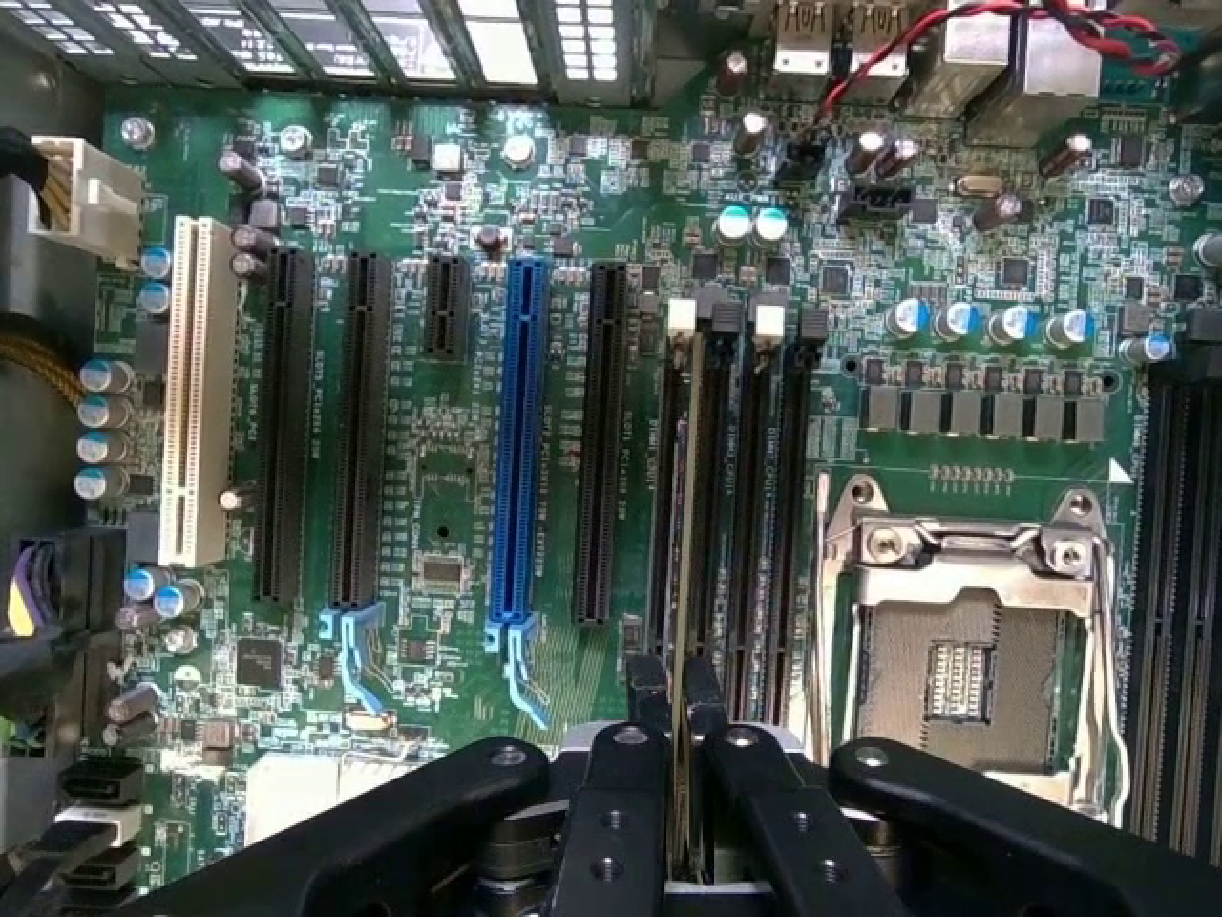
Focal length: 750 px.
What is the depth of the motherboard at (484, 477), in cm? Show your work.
Real size ≈ 26.9 cm
Endpoints: (81, 489), (1140, 459)
Size in pixels = √((1140 - 81)² + (489 - 459)²) = 1059 px
Depth = focal length · real size / size in pixels = 750 · 26.9 / 1059 = 19.1 cm
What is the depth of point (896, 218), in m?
0.19
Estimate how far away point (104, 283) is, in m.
0.20
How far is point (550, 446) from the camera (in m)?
0.19
